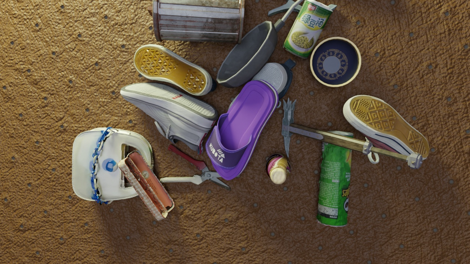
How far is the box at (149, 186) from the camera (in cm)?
85.3
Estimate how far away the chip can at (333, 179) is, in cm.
80.7
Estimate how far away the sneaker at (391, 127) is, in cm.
77.8
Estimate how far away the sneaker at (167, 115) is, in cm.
84.4
